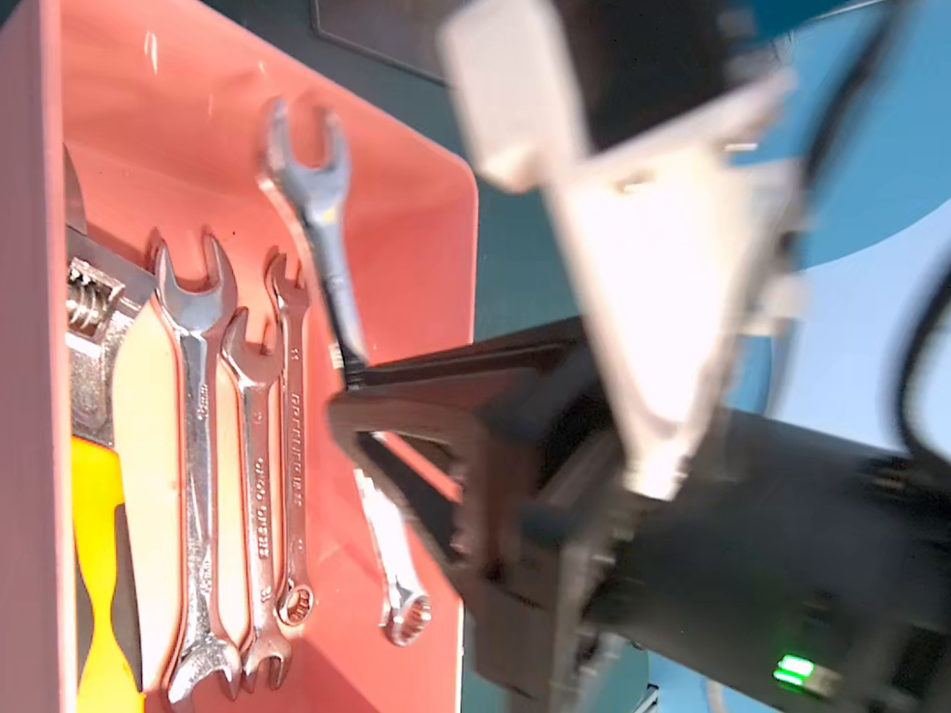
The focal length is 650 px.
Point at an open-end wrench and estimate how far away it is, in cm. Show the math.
Position in the image: (253, 365)
Edges: (251, 345), (275, 687)
Span in pixels = √((275 − 251)² + (687 − 345)²) = 343 px
Actual span ≈ 13.9 cm
Depth = focal length × actual span / span in pixels = 650 × 13.9 / 343 = 26.3 cm
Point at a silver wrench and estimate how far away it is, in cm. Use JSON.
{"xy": [311, 192], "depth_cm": 18.2}
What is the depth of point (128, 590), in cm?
21.4
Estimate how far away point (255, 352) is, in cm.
26.2
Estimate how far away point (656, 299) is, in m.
0.107
